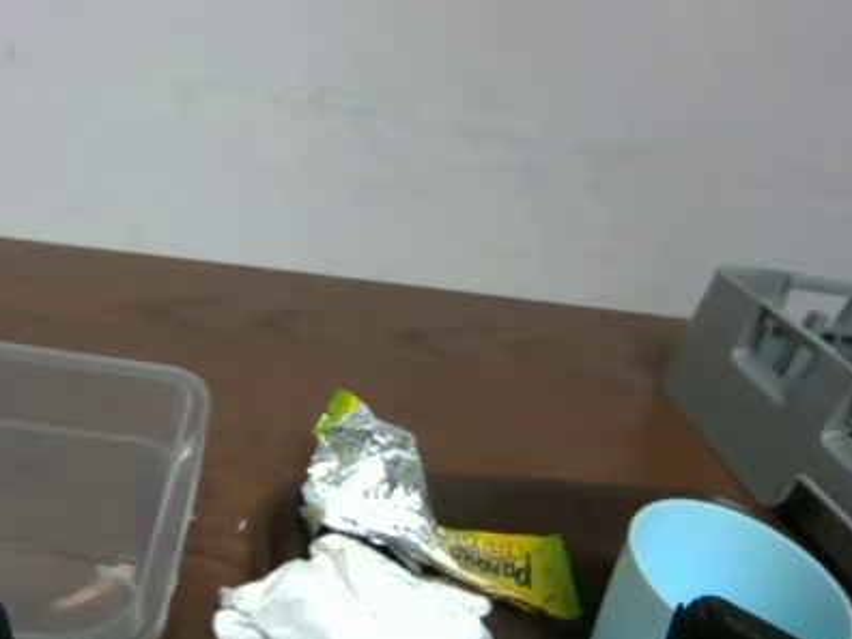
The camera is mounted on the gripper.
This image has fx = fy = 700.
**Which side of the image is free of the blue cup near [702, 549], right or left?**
left

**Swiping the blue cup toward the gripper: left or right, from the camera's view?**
left

